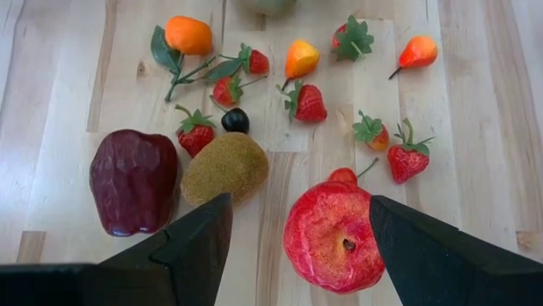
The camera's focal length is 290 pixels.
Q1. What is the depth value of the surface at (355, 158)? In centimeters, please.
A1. 25.9 cm

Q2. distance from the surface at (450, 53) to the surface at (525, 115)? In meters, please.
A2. 0.089 m

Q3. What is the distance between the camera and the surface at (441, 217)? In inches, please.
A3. 9.6 in

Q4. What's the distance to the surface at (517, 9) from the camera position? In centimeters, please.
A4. 28.2 cm

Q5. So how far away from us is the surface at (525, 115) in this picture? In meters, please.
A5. 0.258 m

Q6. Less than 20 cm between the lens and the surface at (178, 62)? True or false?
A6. false

